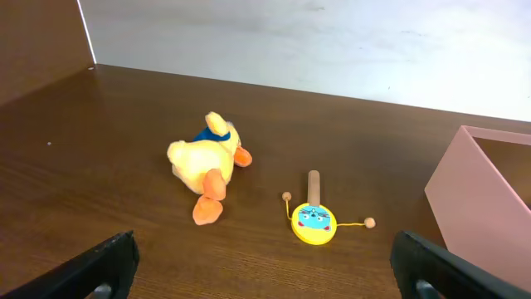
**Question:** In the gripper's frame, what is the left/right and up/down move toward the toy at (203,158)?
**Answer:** left: 0.071 m, then down: 0.070 m

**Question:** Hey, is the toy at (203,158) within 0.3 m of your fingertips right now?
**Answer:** yes

